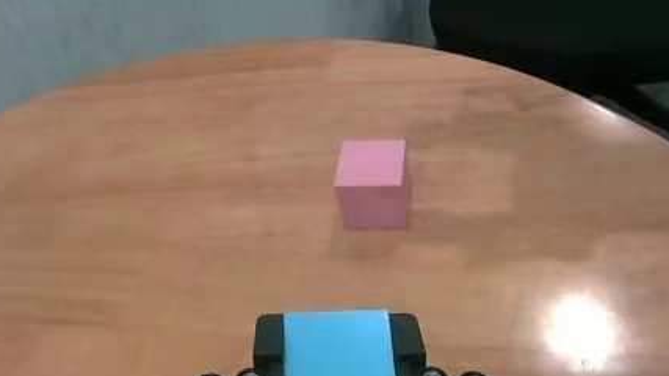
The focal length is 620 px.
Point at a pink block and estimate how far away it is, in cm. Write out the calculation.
Pixel: (373, 177)
Endpoints: (372, 141), (372, 229)
Size in pixels = 229 − 141 = 88 px
Actual size ≈ 4.1 cm
Depth = focal length × actual size ÷ size in pixels = 620 × 4.1 ÷ 88 = 28.9 cm
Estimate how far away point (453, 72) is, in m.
0.365
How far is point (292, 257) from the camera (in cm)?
29.0
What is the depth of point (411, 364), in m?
0.157
